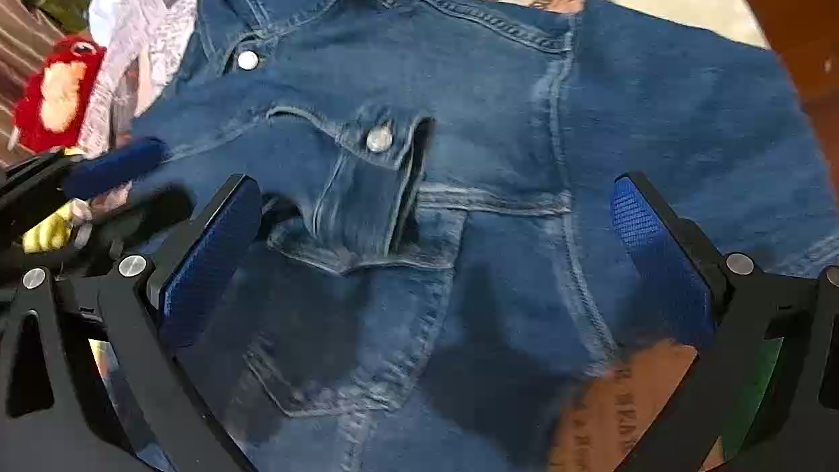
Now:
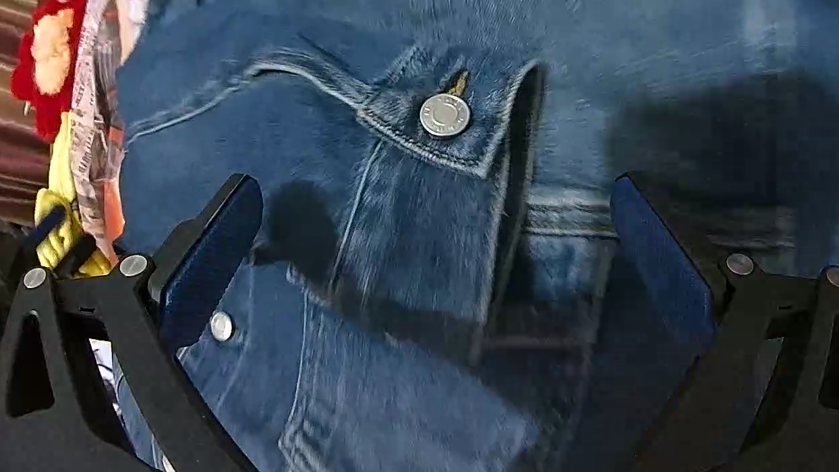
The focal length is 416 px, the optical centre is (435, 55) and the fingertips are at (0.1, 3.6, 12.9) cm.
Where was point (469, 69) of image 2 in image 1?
[393, 117]
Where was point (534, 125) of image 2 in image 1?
[426, 151]
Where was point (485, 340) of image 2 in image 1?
[386, 261]
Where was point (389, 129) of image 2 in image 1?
[350, 148]
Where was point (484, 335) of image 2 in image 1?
[386, 259]
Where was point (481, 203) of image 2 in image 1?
[393, 185]
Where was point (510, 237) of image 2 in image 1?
[406, 205]
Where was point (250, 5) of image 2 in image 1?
[264, 77]
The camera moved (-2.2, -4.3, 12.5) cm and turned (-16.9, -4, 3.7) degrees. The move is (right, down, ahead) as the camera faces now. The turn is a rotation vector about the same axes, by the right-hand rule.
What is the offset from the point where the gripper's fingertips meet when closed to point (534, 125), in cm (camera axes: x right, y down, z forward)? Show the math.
In image 1: (426, 151)
Lens distortion: small
Corrected for the turn = (426, 151) rotated by (16.9, 4, -3.7) degrees = (457, 26)
Parallax in y = 26 - 125 = -99 px
Pixels from centre = 26 - 55 = -29 px
Depth = (focal length * move down - pixels from centre * move ahead) / parallax = (416 * (-4.3) - (-29) * 12.5) / (-99) = (-1788.8 - (-362.5)) / (-99) = -1426.3 / (-99) = 14.4 cm
Right of the camera = (x - centre x) * depth / focal length = (534 - 435) * 14.4 / 416 = 3.4 cm
Down from the camera = (y - centre y) * depth / focal length = (125 - 55) * 14.4 / 416 = 2.4 cm
From the fingertips = (right, down, depth) - fingertips = (3.4, 2.4, 14.4) - (0.1, 3.6, 12.9) = (3.3, -1.2, 1.5) cm
Between the fingers? no
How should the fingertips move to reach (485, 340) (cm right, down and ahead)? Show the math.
In image 1: (386, 261)
Lens distortion: too large to triangulate
Depth ≈ 12.0 cm
Right of the camera ≈ 1.8 cm
Down from the camera ≈ 10.1 cm
From the fingertips = (right, down, depth) - fingertips = (1.8, 10.1, 12.0) - (0.1, 3.6, 12.9) = (1.7, 6.5, -0.9) cm
Between the fingers? no
